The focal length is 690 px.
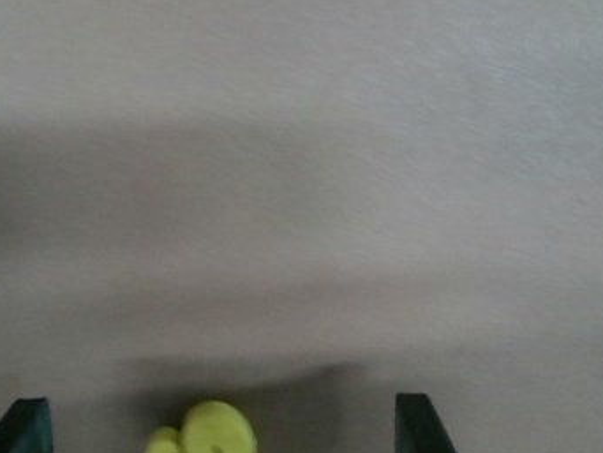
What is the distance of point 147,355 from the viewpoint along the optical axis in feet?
0.582

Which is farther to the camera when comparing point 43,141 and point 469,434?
point 469,434

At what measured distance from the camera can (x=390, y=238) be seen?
17.8cm

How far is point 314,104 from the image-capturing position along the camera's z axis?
171mm

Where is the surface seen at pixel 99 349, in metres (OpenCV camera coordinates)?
(-0.052, 0.031, 0.176)

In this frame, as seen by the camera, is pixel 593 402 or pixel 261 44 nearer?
pixel 261 44

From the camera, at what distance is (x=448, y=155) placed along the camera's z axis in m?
0.176

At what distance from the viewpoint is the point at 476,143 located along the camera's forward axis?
0.177 meters

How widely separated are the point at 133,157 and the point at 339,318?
67 mm

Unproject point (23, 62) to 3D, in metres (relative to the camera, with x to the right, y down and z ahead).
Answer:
(-0.069, -0.041, 0.164)

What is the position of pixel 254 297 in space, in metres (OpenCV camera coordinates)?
(-0.012, 0.018, 0.177)

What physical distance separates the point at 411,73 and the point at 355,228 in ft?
0.138

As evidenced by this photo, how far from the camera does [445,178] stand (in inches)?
6.97

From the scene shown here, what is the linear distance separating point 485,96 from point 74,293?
0.116 metres

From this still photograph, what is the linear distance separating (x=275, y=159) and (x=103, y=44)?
0.170 ft

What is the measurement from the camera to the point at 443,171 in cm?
17.7

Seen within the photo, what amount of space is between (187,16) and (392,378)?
10.7 cm

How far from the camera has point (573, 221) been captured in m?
0.182

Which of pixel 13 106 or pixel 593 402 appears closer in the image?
pixel 13 106

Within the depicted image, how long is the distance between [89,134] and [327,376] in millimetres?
87

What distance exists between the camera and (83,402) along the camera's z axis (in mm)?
178
